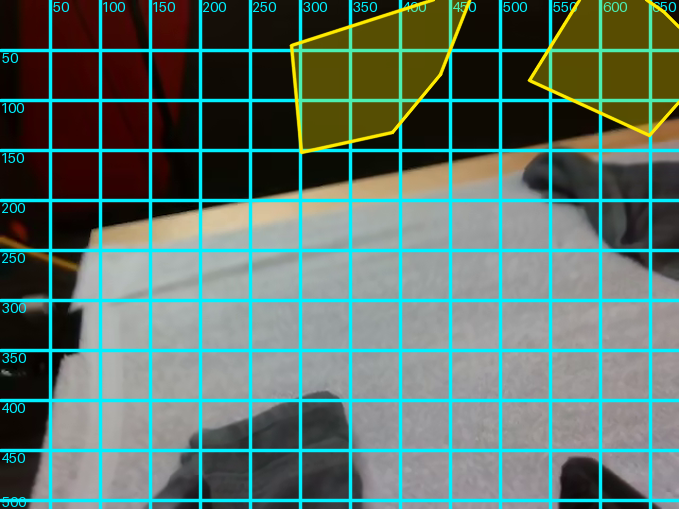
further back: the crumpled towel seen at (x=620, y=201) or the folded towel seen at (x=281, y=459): the crumpled towel
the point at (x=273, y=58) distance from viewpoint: 116.2 cm
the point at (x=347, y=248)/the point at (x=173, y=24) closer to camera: the point at (x=347, y=248)
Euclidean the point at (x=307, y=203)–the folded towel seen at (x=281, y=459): 34.1 cm
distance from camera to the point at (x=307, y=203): 75.3 cm
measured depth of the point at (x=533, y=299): 59.5 cm
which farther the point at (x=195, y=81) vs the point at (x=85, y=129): the point at (x=85, y=129)
